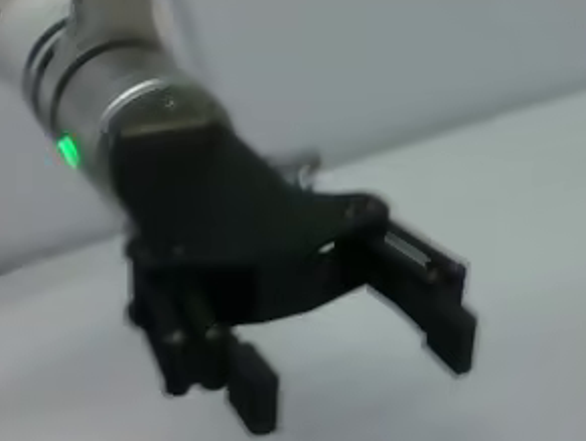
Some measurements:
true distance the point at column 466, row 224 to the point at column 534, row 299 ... 12.8 cm.
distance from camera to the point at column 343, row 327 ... 64.1 cm.
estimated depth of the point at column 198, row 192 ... 39.7 cm.
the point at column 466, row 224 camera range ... 73.5 cm.
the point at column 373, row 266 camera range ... 39.5 cm.
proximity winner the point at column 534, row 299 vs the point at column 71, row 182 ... The point at column 534, row 299.
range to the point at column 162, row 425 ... 59.1 cm.
